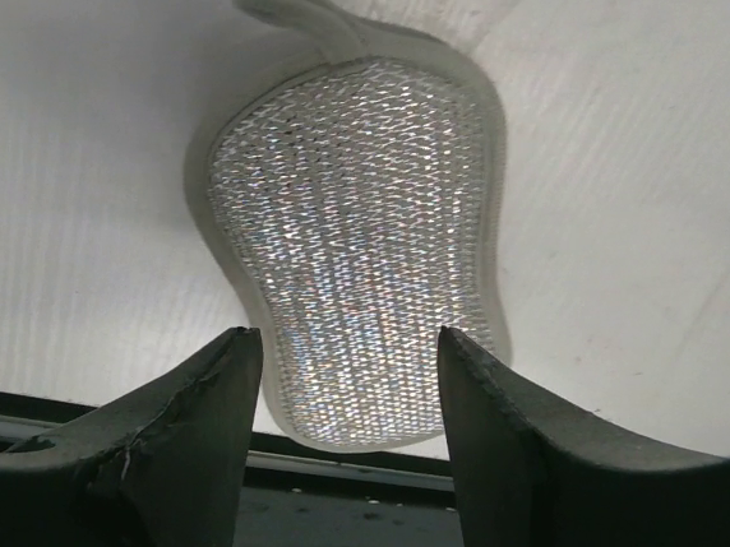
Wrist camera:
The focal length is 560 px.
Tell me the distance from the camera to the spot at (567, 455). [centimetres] 6.5 centimeters
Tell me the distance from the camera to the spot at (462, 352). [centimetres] 11.9 centimeters
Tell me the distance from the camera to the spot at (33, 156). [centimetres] 15.1 centimeters
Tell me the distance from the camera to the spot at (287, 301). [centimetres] 18.1 centimeters
